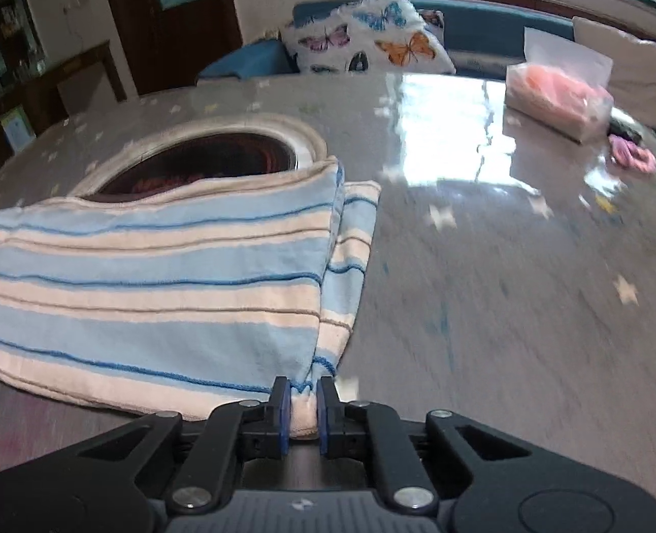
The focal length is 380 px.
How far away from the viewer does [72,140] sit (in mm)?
536

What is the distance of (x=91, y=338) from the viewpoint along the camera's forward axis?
7.48 inches

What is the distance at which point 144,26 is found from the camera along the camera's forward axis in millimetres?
1933

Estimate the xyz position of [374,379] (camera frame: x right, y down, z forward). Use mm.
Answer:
(23, 54, 173)

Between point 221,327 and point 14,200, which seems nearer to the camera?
point 221,327

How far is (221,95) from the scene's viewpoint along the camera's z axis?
1.782ft

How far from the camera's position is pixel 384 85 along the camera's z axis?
19.35 inches

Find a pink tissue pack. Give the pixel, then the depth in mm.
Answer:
(556, 97), 342 mm

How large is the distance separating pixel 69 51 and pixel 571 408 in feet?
10.20

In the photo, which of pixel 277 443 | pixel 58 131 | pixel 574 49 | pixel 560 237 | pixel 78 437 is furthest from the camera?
pixel 58 131

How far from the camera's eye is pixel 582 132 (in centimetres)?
33.1

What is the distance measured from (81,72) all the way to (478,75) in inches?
101.86

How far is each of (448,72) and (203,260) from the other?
58.48 inches

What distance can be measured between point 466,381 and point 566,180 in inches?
9.35

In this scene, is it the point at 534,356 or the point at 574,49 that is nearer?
the point at 534,356

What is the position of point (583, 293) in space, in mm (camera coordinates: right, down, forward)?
(162, 13, 196)

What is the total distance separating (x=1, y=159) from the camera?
267.2 cm

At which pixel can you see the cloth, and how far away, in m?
(140, 295), 0.207 m

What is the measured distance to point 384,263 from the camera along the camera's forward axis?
22.9 cm
